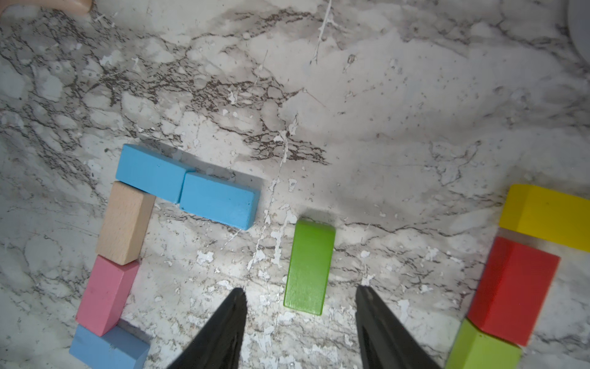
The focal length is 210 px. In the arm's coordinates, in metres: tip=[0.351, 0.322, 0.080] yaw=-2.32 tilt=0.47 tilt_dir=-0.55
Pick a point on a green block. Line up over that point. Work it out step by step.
Green block: pixel (314, 236)
Where the gripper would land: (305, 257)
Offset right in the image ~ 0.007 m
Offset up in the image ~ 0.015 m
Image right, in the arm's axes = (cos(yaw), sin(yaw)) = (cos(-2.32), sin(-2.32)) = (-0.681, -0.732)
Image up, in the arm's axes = (-sin(yaw), cos(yaw)) = (0.732, -0.681)
Move = offset right * image right + offset up * image up = 0.007 * (-0.681, -0.732) + 0.015 * (0.732, -0.681) = (0.006, -0.015) m
Target = tip + move = (0.351, 0.322) + (0.006, -0.015) = (0.357, 0.307) m
Length of the move = sqrt(0.006**2 + (-0.015)**2) = 0.016 m
Lined up already (within 0.02 m)? 0.016 < 0.02, so yes
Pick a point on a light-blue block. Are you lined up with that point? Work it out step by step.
Light-blue block: pixel (224, 201)
Where the gripper would land: (305, 257)
Offset right in the image ~ -0.062 m
Offset up in the image ~ 0.038 m
Image right, in the arm's axes = (cos(yaw), sin(yaw)) = (cos(-2.32), sin(-2.32)) = (-0.681, -0.732)
Image up, in the arm's axes = (-sin(yaw), cos(yaw)) = (0.732, -0.681)
Move = offset right * image right + offset up * image up = -0.062 * (-0.681, -0.732) + 0.038 * (0.732, -0.681) = (0.070, 0.020) m
Target = tip + move = (0.351, 0.322) + (0.070, 0.020) = (0.421, 0.342) m
Length of the move = sqrt(0.070**2 + 0.020**2) = 0.073 m
Lined up (within 0.02 m)? 0.073 >= 0.02, so no
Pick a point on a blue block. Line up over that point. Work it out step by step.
Blue block: pixel (154, 173)
Where the gripper would land: (305, 257)
Offset right in the image ~ -0.122 m
Offset up in the image ~ 0.057 m
Image right, in the arm's axes = (cos(yaw), sin(yaw)) = (cos(-2.32), sin(-2.32)) = (-0.681, -0.732)
Image up, in the arm's axes = (-sin(yaw), cos(yaw)) = (0.732, -0.681)
Move = offset right * image right + offset up * image up = -0.122 * (-0.681, -0.732) + 0.057 * (0.732, -0.681) = (0.125, 0.050) m
Target = tip + move = (0.351, 0.322) + (0.125, 0.050) = (0.476, 0.372) m
Length of the move = sqrt(0.125**2 + 0.050**2) = 0.135 m
Lined up already (within 0.02 m)? 0.135 >= 0.02, so no
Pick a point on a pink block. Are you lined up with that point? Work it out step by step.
Pink block: pixel (111, 277)
Where the gripper would land: (305, 257)
Offset right in the image ~ -0.164 m
Offset up in the image ~ -0.024 m
Image right, in the arm's axes = (cos(yaw), sin(yaw)) = (cos(-2.32), sin(-2.32)) = (-0.681, -0.732)
Image up, in the arm's axes = (-sin(yaw), cos(yaw)) = (0.732, -0.681)
Move = offset right * image right + offset up * image up = -0.164 * (-0.681, -0.732) + (-0.024) * (0.732, -0.681) = (0.094, 0.136) m
Target = tip + move = (0.351, 0.322) + (0.094, 0.136) = (0.445, 0.458) m
Length of the move = sqrt(0.094**2 + 0.136**2) = 0.165 m
Lined up (within 0.02 m)? 0.165 >= 0.02, so no
